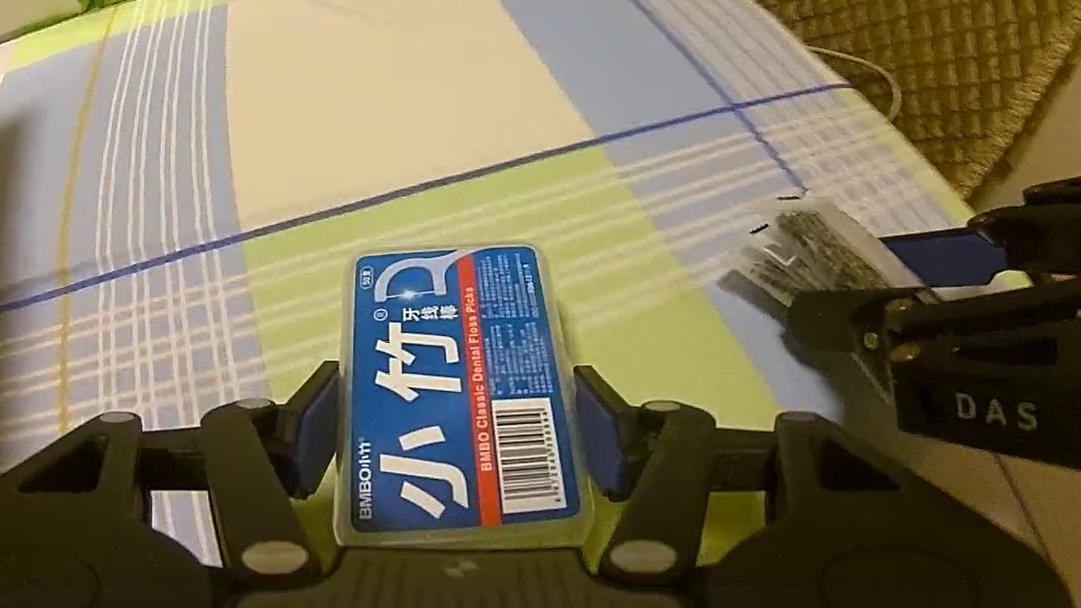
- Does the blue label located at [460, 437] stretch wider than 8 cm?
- no
